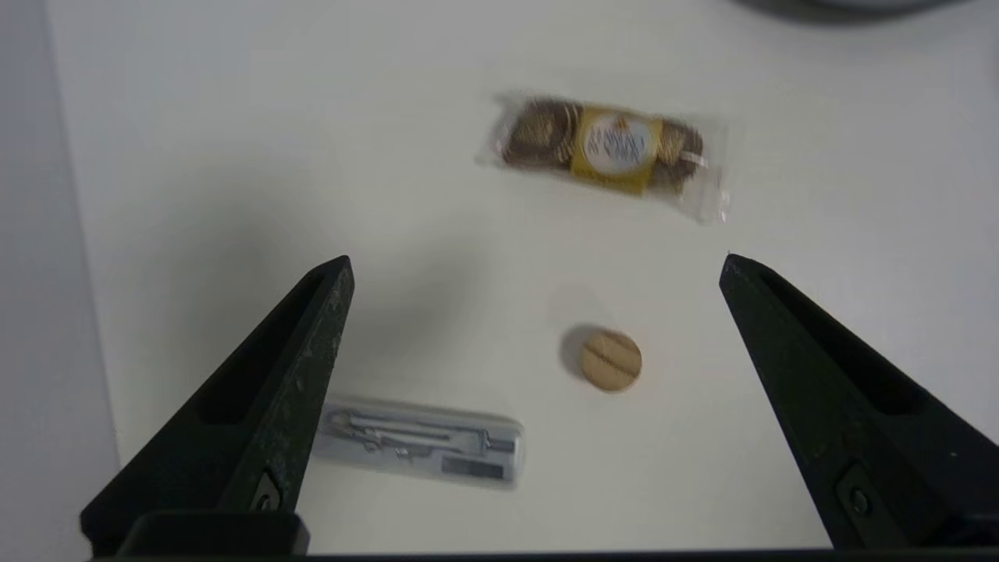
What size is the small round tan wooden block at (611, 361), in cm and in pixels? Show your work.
Physical size ≈ 3.1 cm
Opposite edges: (581, 361), (641, 361)
Apparent size = 641 − 581 = 60 px
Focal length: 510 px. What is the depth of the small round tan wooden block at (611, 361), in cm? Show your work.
Distance = focal length × physical size ÷ apparent size = 510 × 3.1 ÷ 60 = 26.4 cm
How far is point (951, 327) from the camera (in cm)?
26.3
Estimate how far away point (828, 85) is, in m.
0.285
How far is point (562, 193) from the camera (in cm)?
29.9
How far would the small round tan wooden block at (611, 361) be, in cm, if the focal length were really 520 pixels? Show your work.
Distance = focal length × physical size ÷ apparent size = 520 × 3.1 ÷ 60 = 26.9 cm
